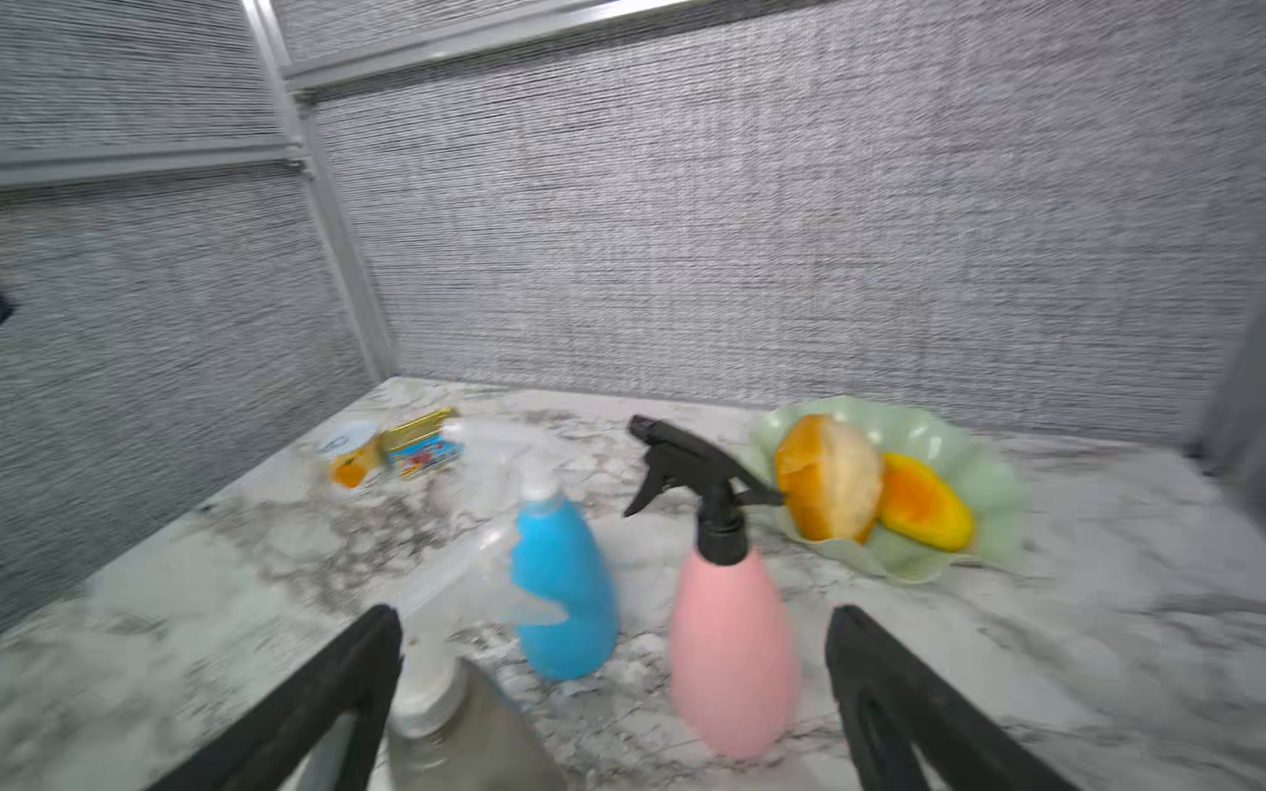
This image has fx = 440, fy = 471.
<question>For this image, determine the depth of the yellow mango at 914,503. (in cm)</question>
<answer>39.1 centimeters.</answer>
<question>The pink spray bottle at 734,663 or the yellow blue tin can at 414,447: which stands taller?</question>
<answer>The pink spray bottle.</answer>
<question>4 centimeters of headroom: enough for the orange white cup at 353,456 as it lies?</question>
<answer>No.</answer>
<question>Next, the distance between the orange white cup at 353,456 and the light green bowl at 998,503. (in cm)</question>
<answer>66.7 centimeters.</answer>
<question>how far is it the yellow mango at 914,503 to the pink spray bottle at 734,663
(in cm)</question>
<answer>23.9 centimeters.</answer>
